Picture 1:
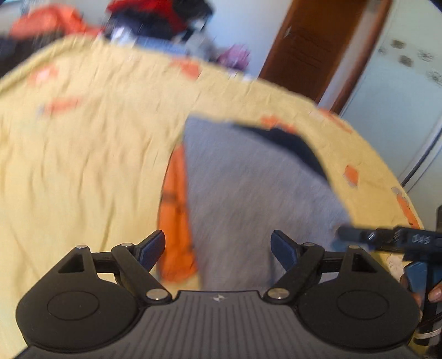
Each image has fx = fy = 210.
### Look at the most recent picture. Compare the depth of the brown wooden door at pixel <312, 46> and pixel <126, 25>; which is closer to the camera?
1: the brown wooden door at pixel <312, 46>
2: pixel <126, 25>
2

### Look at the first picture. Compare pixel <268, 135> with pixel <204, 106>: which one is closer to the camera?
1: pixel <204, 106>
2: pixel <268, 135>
2

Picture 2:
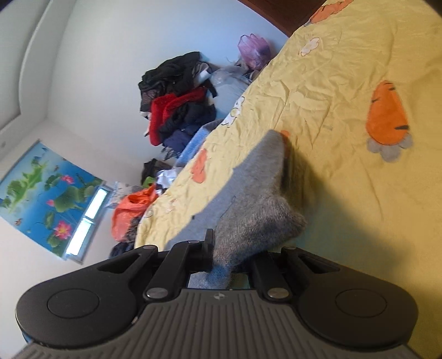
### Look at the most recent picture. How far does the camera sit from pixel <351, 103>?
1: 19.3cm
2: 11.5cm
1

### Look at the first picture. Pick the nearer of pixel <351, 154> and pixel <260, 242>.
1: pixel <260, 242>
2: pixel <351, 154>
1

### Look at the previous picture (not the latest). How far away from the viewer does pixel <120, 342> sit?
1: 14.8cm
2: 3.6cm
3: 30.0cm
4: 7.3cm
2

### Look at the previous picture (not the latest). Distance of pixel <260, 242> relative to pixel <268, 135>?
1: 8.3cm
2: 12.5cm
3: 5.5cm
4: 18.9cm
4

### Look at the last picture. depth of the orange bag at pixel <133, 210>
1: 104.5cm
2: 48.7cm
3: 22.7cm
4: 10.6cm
1

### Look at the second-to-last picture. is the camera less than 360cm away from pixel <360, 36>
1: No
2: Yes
2

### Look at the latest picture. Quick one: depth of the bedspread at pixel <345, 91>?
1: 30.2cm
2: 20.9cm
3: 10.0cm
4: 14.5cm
2

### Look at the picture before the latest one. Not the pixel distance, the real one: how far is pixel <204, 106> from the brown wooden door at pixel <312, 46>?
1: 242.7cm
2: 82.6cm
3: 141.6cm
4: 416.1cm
1

